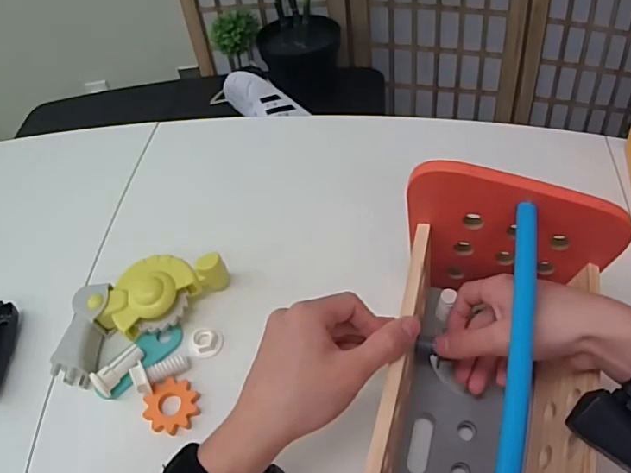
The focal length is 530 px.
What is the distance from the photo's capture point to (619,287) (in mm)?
491

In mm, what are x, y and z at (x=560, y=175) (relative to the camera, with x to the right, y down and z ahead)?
(294, -83, 594)

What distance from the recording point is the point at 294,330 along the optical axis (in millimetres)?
334

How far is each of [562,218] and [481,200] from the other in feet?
0.21

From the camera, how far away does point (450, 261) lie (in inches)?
17.09

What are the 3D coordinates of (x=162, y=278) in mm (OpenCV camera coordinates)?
(-146, 38, 495)

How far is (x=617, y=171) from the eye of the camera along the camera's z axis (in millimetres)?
584

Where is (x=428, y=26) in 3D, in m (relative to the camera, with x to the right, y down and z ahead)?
(0.262, -0.506, 1.171)

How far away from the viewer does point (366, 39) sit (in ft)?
4.05

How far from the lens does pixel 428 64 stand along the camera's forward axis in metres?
1.26

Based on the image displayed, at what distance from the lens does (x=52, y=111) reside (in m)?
1.40

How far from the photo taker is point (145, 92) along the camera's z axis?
1.49 m

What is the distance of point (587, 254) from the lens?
0.38 meters

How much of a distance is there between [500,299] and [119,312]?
1.132ft
